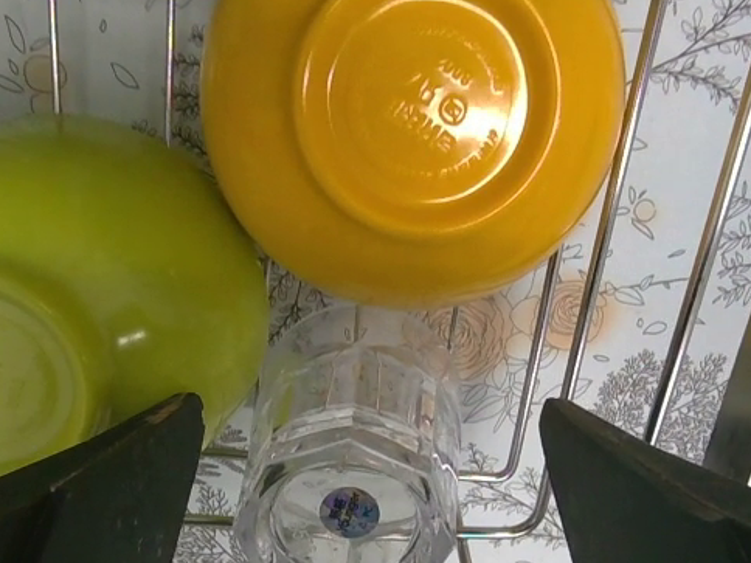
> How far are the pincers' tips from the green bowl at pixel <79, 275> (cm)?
It's 7.2 centimetres.
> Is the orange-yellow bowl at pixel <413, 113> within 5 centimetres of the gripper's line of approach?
nope
